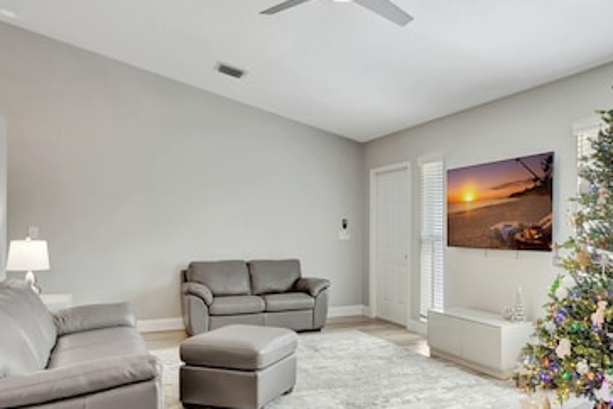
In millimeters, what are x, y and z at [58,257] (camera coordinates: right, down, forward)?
(-2769, 624, 6475)

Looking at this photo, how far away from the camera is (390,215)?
7230 millimetres

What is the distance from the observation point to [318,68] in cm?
532

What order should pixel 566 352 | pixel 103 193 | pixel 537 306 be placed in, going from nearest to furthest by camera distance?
pixel 566 352 < pixel 537 306 < pixel 103 193

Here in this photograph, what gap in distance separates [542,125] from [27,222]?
5609 millimetres

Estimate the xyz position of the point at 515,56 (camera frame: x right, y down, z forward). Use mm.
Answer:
(1701, -1197, 4079)

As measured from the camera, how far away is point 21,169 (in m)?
6.42

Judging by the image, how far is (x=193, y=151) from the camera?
23.3 ft

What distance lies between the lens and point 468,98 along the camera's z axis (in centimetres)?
524

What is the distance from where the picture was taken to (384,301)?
728cm

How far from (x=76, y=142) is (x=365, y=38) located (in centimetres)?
390

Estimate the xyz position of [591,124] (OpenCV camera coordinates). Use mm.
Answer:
(2314, -656, 3966)

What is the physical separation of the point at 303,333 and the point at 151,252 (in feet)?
7.05

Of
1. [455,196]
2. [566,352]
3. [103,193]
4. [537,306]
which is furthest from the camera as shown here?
[103,193]

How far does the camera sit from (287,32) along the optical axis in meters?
4.68

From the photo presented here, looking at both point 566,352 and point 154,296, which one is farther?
point 154,296

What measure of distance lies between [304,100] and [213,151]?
1.47 m

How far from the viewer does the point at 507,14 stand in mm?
3497

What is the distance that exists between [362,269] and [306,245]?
96 cm

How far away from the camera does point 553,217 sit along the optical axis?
4325 millimetres

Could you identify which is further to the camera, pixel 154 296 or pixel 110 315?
pixel 154 296

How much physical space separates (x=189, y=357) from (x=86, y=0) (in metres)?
3.39
